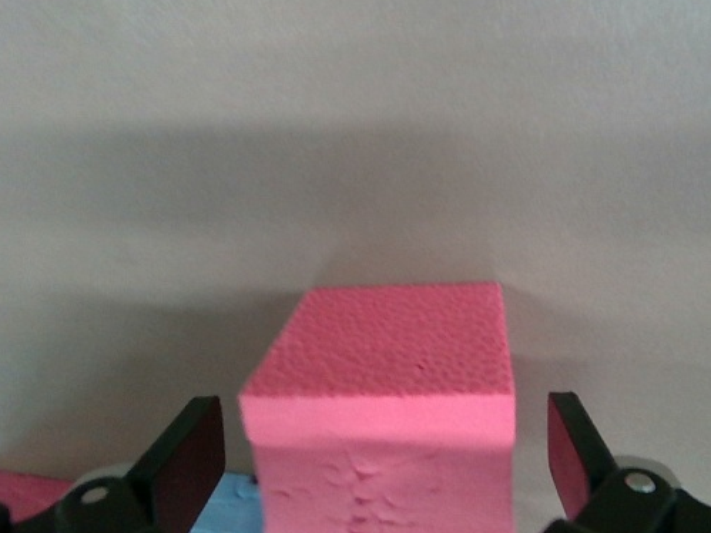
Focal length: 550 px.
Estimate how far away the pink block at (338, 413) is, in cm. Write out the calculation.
Actual size ≈ 5.7 cm
Opposite edges: (242, 413), (513, 413)
Size in the image = 513 − 242 = 271 px
Depth = focal length × actual size ÷ size in the image = 550 × 5.7 ÷ 271 = 11.6 cm
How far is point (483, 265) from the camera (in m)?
0.169
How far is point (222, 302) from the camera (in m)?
0.179
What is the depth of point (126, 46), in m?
0.161
